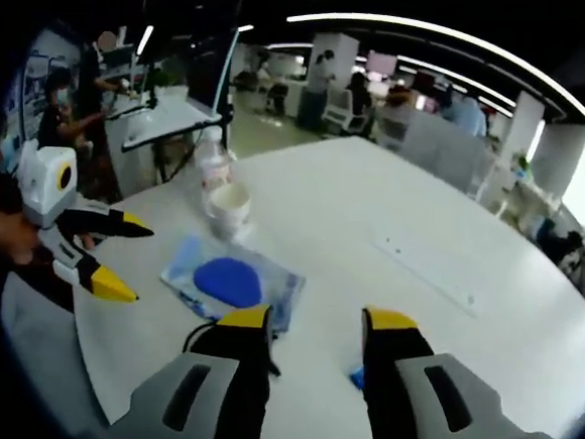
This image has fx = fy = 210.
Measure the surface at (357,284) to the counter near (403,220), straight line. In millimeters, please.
approx 247mm
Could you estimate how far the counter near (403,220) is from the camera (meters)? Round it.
I'd estimate 0.48m.
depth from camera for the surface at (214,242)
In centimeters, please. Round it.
About 37cm from the camera.
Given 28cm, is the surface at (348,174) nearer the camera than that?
no
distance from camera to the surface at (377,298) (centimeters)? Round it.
Somewhere near 31cm.
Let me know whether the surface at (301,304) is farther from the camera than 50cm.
no
